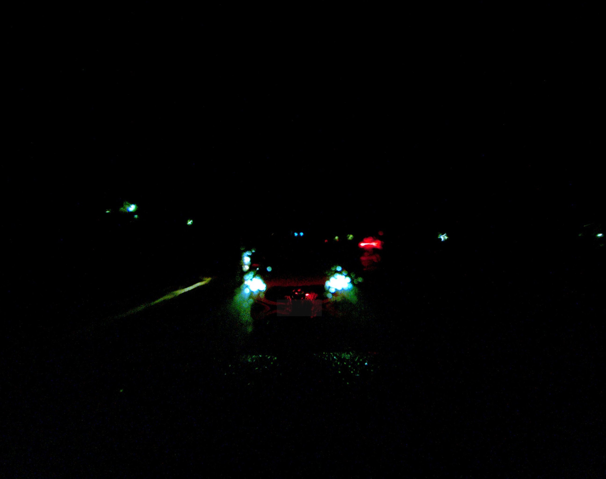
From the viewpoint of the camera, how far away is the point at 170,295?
6.41 metres

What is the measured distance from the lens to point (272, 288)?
3425 mm

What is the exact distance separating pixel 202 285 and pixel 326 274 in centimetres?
610

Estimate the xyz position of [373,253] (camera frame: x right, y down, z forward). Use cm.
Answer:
(721, 125, 2209)

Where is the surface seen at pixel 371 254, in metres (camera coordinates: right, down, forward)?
(6.04, 1.14, 19.02)

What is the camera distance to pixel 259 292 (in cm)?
344

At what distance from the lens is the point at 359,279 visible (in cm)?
872

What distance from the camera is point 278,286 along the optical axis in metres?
3.47

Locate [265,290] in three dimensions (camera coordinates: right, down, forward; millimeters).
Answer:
(-616, 778, 3434)

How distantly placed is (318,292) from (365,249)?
1685cm

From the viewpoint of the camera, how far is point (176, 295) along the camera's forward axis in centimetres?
653

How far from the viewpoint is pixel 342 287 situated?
11.9 ft

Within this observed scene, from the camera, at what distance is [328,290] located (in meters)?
3.32

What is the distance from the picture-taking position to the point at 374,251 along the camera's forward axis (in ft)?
62.2
